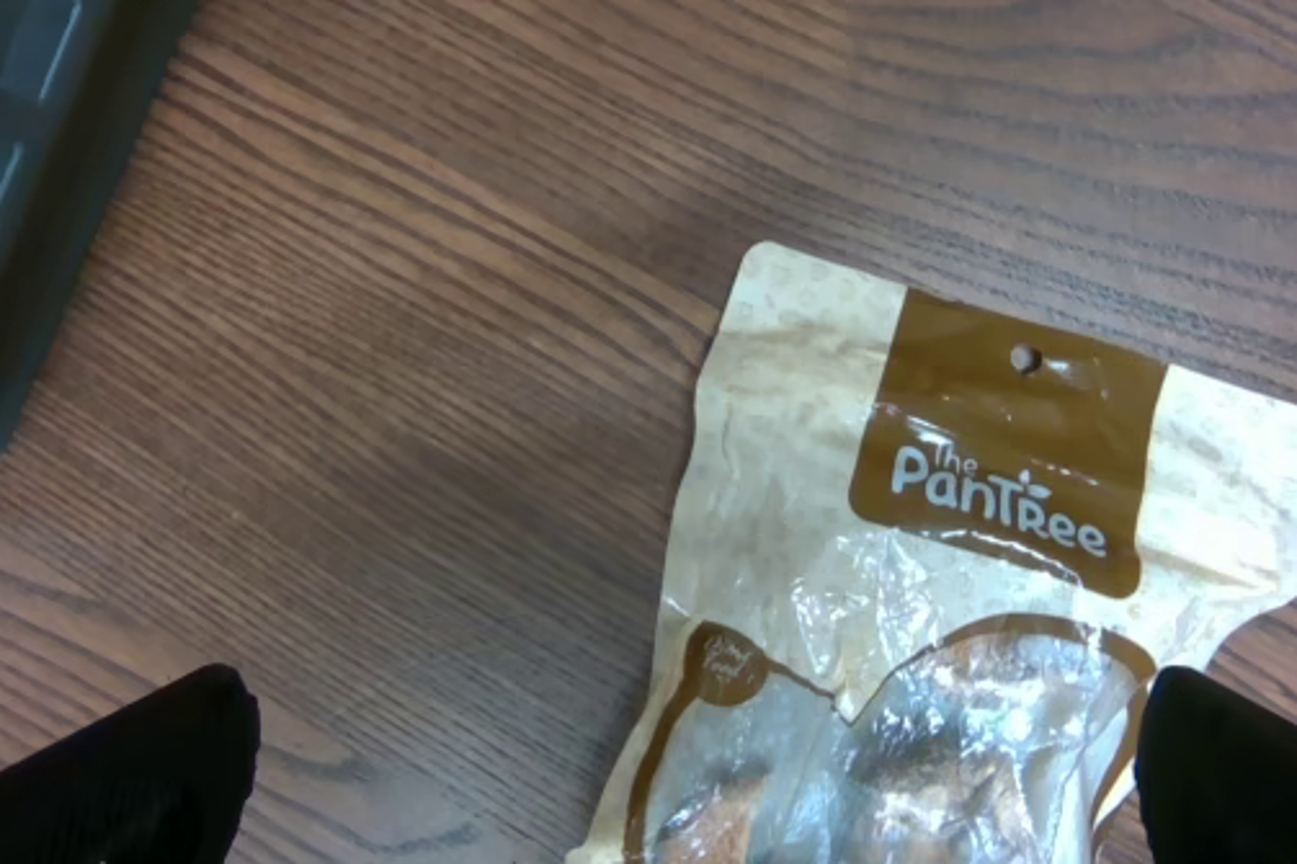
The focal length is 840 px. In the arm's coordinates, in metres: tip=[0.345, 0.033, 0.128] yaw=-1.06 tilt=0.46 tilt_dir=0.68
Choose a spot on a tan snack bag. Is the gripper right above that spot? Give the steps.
Tan snack bag: pixel (999, 509)
Spot straight below the gripper: (718, 551)
Error right in the image ≈ 0.066 m
Error up in the image ≈ 0.012 m
Image right, in the arm's axes = (cos(yaw), sin(yaw)) = (cos(-1.06), sin(-1.06)) = (0.489, -0.872)
Image up, in the arm's axes = (-sin(yaw), cos(yaw)) = (0.872, 0.489)
Move = error right · image right + error up · image up = 0.066 · (0.489, -0.872) + 0.012 · (0.872, 0.489) = (0.043, -0.052) m
Target = tip + move = (0.345, 0.033) + (0.043, -0.052) = (0.388, -0.019) m
Length of the move = √(0.043² + (-0.052)²) = 0.067 m
Lined up (within 0.02 m)? 0.067 ≥ 0.02, so no
